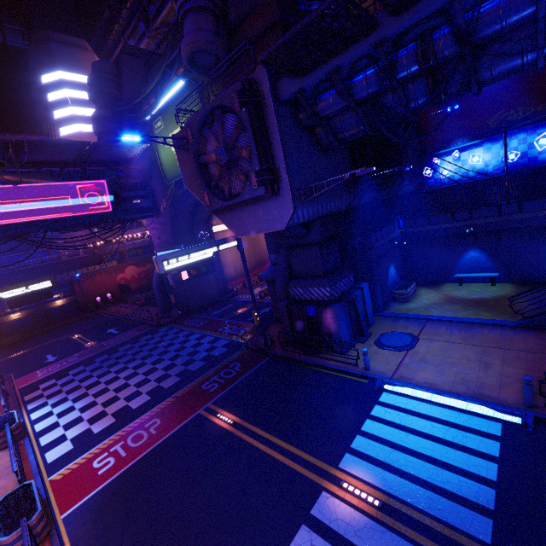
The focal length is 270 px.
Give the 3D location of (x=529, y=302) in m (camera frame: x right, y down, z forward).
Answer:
(14.28, 1.64, 15.21)

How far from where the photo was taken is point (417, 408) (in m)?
10.1

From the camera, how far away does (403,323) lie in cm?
1628

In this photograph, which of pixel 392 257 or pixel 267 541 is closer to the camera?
pixel 267 541

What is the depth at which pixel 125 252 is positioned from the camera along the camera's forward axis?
46.8 meters

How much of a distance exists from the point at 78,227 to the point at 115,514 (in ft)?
77.3

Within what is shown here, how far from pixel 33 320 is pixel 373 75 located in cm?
4896

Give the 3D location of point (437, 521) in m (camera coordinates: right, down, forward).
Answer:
(4.00, 6.06, 6.65)

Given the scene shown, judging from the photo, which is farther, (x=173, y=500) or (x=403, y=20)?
(x=173, y=500)

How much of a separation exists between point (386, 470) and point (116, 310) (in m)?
37.3

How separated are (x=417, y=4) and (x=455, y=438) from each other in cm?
1259

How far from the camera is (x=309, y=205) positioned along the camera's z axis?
12.1 meters

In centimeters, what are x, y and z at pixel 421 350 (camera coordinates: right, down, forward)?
(724, 376, 1328)

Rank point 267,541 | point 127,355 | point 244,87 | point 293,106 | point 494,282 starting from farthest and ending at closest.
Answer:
1. point 127,355
2. point 494,282
3. point 293,106
4. point 244,87
5. point 267,541

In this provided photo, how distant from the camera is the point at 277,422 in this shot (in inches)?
434

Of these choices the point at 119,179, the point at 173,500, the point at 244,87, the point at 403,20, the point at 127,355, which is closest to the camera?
the point at 403,20

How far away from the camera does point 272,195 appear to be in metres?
11.3

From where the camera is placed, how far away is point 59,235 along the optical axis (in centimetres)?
4753

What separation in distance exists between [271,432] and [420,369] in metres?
6.90

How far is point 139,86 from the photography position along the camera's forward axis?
2758cm

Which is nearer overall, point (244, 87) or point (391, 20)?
point (391, 20)

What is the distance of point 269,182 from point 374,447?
10.3 meters

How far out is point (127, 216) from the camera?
1023 inches
